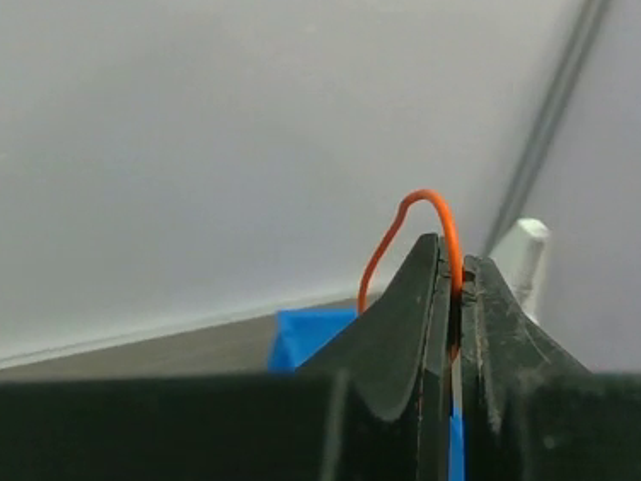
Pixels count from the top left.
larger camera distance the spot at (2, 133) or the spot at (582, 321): The spot at (582, 321).
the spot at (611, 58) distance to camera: 964 millimetres.
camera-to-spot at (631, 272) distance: 978 millimetres.
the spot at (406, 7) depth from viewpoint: 833 millimetres.
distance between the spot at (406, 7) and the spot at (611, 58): 333 millimetres.
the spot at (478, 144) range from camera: 1039 millimetres.
